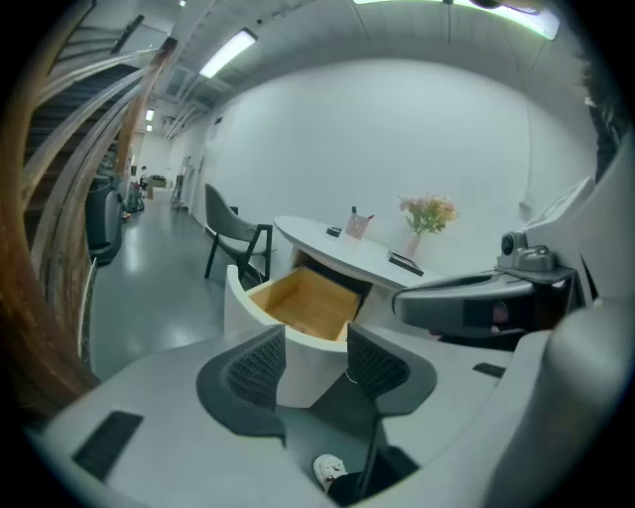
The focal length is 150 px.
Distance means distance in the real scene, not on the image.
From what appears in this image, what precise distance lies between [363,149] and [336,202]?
39.4 cm

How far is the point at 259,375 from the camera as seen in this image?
7.5 centimetres

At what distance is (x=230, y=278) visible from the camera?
22.6cm

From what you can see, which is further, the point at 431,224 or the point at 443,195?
the point at 443,195

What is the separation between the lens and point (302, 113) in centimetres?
103.7

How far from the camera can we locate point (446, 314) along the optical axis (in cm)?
8.0

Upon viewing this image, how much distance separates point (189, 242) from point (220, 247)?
1.433ft

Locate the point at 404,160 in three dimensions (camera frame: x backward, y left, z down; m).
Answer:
(-0.717, -0.505, -0.528)

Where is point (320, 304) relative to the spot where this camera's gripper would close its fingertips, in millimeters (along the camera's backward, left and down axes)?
(-393, -6, 130)

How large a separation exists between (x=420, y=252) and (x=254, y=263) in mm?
1395

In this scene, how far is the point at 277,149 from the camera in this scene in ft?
3.909

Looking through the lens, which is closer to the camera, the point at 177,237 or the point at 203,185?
the point at 177,237

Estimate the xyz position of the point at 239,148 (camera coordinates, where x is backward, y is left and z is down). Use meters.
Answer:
(-1.510, 0.947, -1.268)

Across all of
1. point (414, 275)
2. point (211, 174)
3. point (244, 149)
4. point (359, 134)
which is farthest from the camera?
point (211, 174)

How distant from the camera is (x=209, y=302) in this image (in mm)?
963

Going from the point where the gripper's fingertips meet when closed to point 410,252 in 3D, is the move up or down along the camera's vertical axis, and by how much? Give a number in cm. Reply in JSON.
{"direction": "up", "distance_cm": 4.8}

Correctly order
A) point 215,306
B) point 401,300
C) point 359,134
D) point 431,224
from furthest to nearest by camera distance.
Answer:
point 215,306, point 359,134, point 431,224, point 401,300

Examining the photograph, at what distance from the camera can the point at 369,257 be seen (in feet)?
1.336

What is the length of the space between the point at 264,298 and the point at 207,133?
11.896 feet

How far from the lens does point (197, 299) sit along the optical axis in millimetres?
933

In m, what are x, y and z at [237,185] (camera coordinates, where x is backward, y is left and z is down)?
(-1.529, 0.910, -0.765)

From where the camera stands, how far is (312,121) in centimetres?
99.6

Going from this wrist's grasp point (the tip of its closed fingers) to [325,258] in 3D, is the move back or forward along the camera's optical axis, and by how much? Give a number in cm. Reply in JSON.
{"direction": "forward", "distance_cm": 20.1}

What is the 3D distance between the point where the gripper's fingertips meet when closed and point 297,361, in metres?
0.114

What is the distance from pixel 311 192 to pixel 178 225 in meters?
2.358

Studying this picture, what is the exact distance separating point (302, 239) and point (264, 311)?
0.228m
